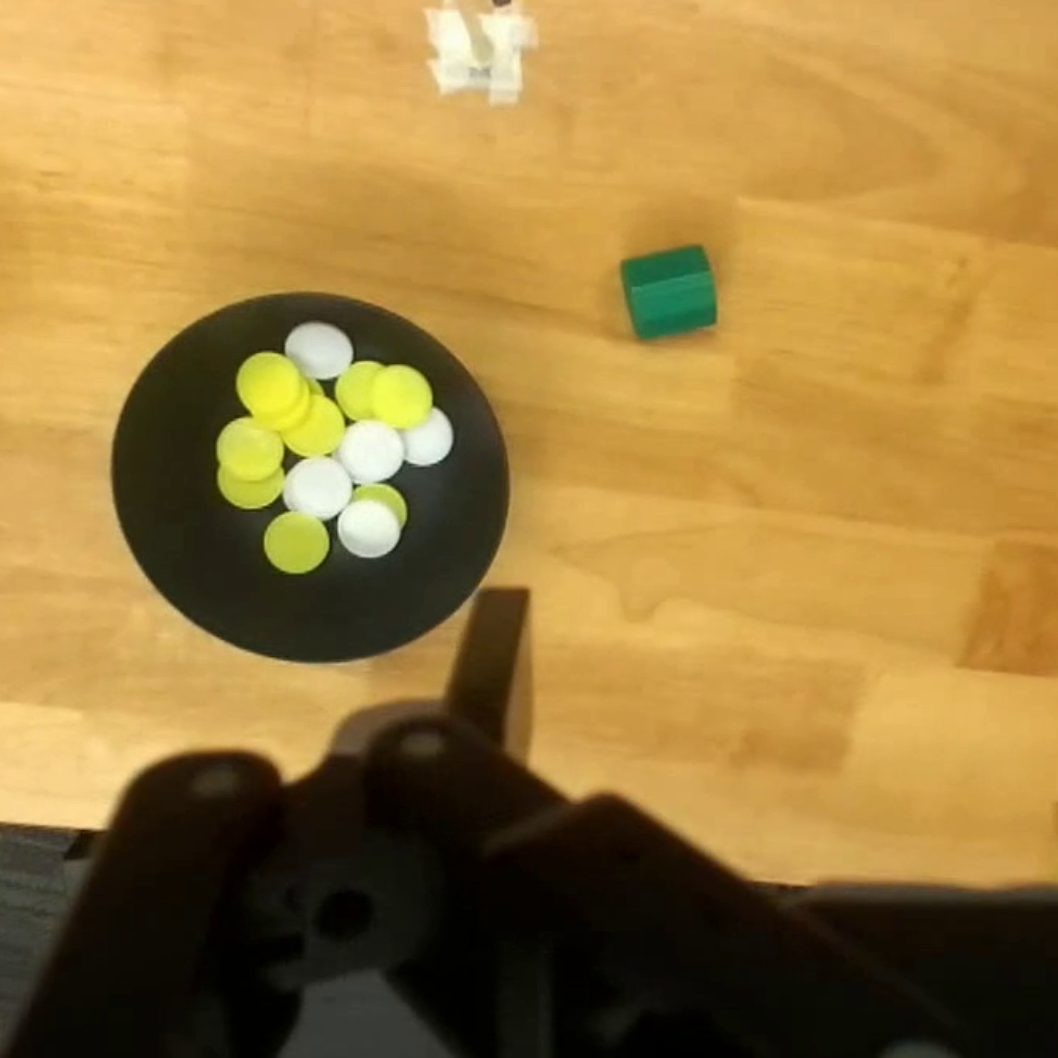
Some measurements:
d(the black bowl at (178, 544), the green block at (670, 295)): 9.9 inches
the green block width, estimated: 1.6 inches
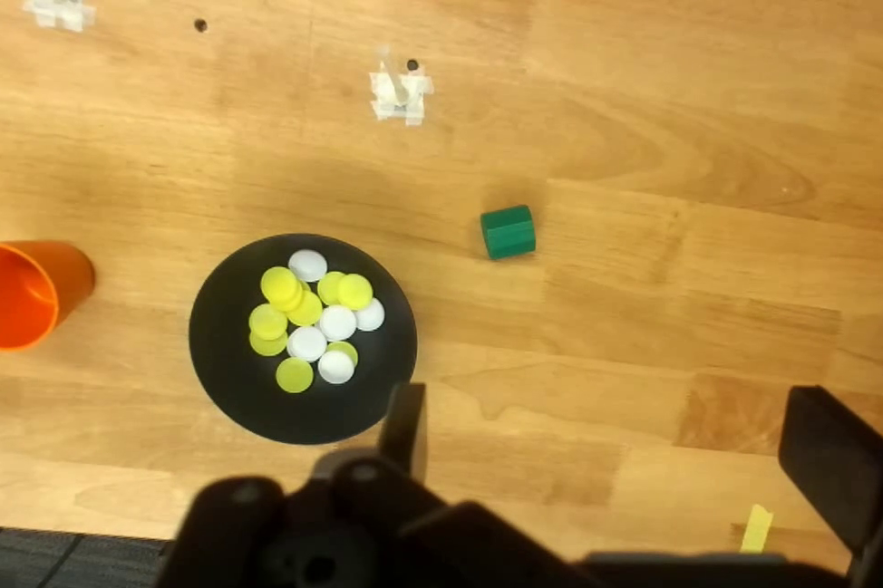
d(the green faceted block at (508, 233), the desk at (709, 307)): 8.1 inches
the green faceted block width, estimated: 1.6 inches
